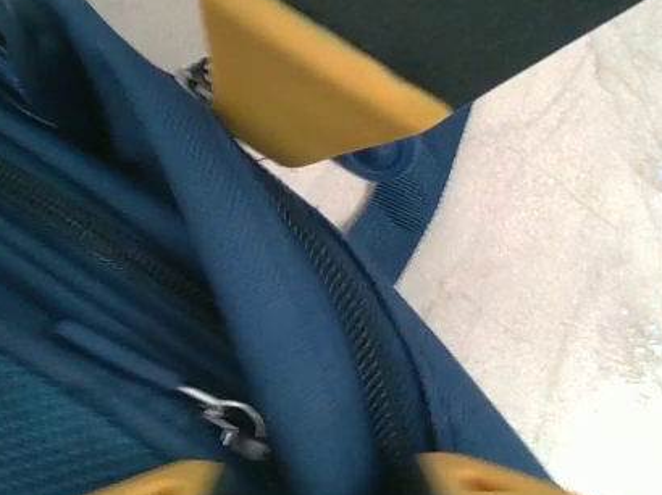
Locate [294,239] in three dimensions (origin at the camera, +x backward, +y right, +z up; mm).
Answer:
(-97, -6, 1)

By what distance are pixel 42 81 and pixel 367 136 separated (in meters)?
0.06

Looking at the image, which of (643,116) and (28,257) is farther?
(643,116)

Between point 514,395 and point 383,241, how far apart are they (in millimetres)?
66

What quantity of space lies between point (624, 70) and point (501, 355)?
134 millimetres

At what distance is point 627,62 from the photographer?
26.0cm

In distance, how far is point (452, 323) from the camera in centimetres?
21.3

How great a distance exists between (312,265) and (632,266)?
0.555 ft

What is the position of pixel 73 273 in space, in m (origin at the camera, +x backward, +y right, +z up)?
(-0.114, -0.047, -0.005)

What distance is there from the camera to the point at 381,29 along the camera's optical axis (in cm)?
7.4

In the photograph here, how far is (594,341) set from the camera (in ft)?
0.70

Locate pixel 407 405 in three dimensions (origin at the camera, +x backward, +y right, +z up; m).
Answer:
(-0.098, 0.012, -0.024)

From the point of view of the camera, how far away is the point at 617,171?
0.24 metres

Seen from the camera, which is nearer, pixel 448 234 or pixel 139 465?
pixel 139 465

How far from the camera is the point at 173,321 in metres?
0.11

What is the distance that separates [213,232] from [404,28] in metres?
0.04

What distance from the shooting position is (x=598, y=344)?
0.21 m

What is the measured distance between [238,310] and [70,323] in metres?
0.04

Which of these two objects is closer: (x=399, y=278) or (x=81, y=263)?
(x=81, y=263)

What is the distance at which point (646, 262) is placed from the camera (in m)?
0.23

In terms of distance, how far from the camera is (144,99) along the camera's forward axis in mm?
99
